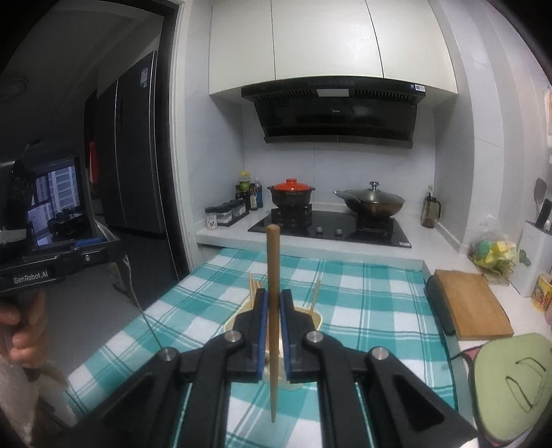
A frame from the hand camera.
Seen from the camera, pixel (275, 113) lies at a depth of 102.9 cm.
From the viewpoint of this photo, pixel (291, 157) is 127.9 cm away.
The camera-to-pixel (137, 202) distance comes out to 104.3 cm.
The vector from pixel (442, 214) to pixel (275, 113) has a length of 107.7 cm.
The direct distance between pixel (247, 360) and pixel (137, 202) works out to 126.9 cm.
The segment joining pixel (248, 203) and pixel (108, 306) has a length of 174.0 cm.
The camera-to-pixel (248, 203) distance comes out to 131.5 cm.
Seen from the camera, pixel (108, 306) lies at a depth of 155.4 cm.
